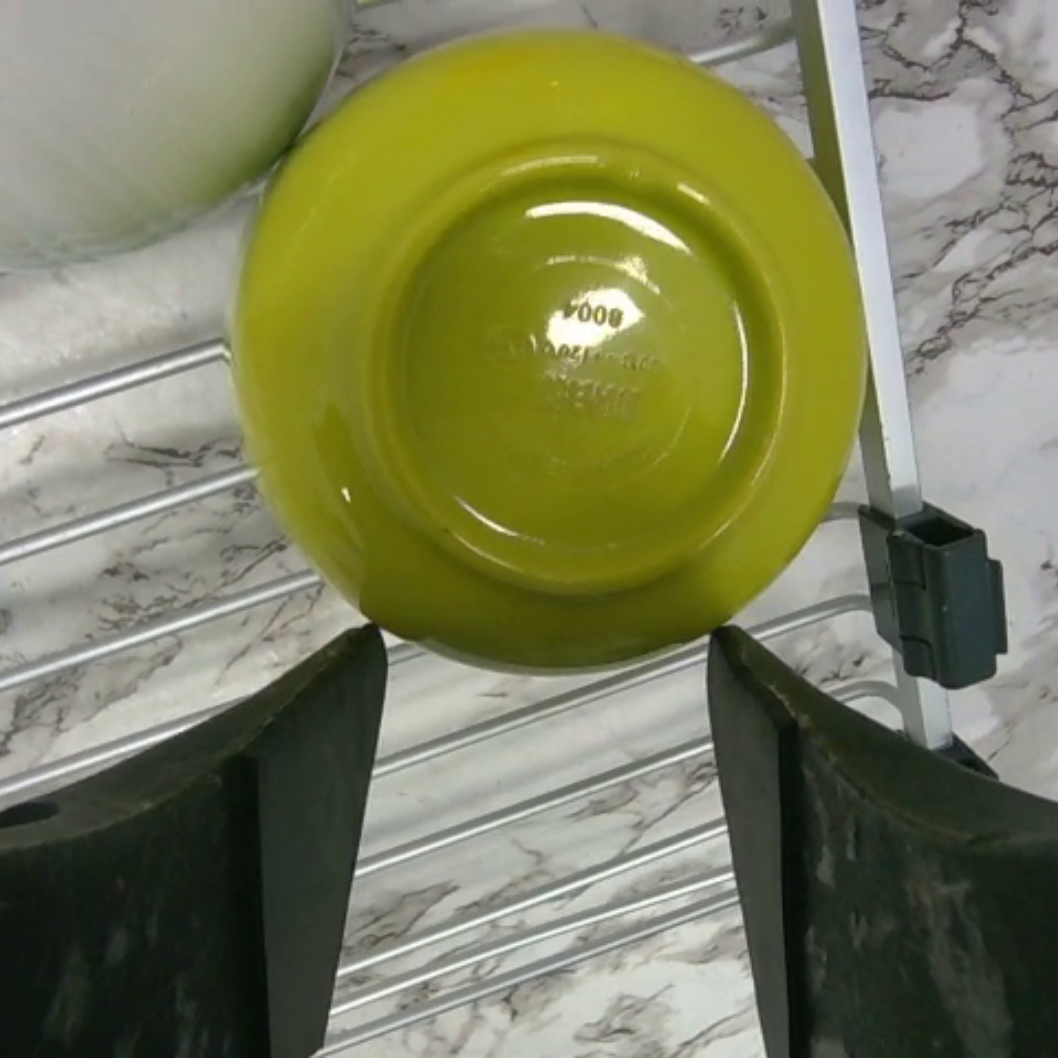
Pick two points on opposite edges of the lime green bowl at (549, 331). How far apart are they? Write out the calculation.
Physical size: about 9.2 cm
Edges: (240, 393), (860, 308)
Size in pixels = sqrt((860 - 240)^2 + (393 - 308)^2) = 626 px
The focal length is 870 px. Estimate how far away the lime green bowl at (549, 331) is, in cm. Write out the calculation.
Depth = focal length * physical size / size in pixels = 870 * 9.2 / 626 = 12.8 cm
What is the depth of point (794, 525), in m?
0.137
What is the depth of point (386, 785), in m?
0.242
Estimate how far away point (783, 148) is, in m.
0.124
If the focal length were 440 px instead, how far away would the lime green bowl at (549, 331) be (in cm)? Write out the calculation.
Depth = focal length * physical size / size in pixels = 440 * 9.2 / 626 = 6.5 cm
